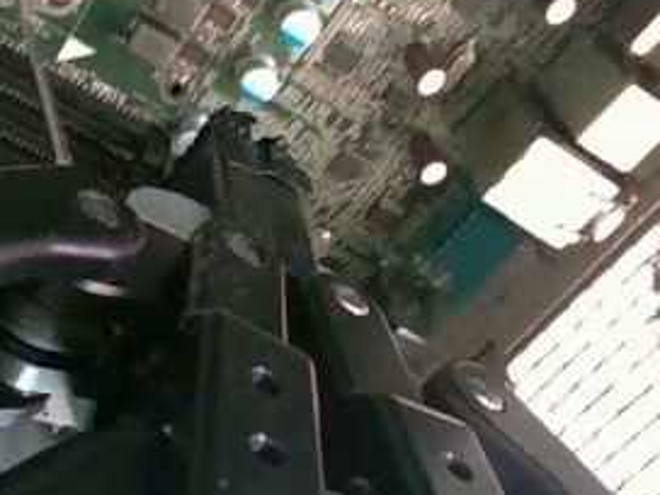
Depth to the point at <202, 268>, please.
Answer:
Around 11.0 cm
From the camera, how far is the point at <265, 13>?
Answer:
Around 20.2 cm
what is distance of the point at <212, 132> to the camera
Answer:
Around 15.2 cm
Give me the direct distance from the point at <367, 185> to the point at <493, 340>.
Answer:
Around 4.5 cm
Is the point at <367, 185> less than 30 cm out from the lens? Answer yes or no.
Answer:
Yes
